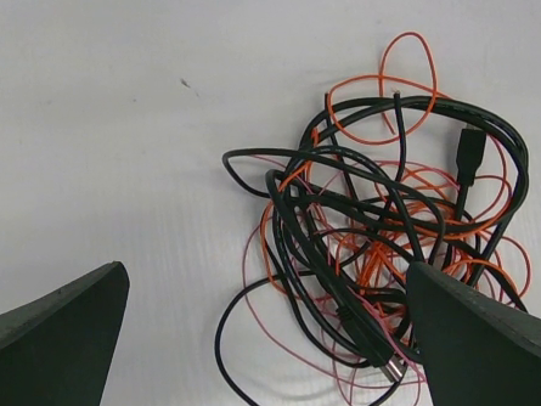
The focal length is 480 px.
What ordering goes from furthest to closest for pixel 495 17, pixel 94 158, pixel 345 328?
pixel 495 17
pixel 94 158
pixel 345 328

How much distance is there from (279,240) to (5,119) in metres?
0.181

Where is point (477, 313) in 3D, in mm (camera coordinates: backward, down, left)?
(-100, 23, -43)

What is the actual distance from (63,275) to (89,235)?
2.8 cm

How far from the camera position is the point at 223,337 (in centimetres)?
28.5

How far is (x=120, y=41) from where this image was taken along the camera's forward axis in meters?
0.301

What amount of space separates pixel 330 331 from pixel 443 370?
160 millimetres

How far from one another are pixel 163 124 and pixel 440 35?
19.5cm

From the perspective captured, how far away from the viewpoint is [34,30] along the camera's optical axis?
296 millimetres

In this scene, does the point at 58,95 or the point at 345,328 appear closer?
the point at 345,328

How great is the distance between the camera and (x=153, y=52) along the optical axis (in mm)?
303

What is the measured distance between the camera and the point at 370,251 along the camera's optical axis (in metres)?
0.292

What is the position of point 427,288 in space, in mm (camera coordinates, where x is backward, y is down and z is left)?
(-132, 24, -43)

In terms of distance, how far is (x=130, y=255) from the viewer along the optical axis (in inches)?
11.20

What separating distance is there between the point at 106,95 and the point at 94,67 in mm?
20

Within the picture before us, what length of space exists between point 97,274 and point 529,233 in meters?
0.287

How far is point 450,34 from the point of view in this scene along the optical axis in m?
0.327

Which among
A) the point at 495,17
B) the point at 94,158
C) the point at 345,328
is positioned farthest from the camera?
the point at 495,17

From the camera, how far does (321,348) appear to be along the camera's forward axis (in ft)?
0.941

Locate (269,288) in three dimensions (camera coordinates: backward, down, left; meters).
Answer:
(-0.292, 0.053, 0.003)

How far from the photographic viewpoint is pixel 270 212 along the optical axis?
0.974 ft

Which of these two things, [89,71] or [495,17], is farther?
[495,17]
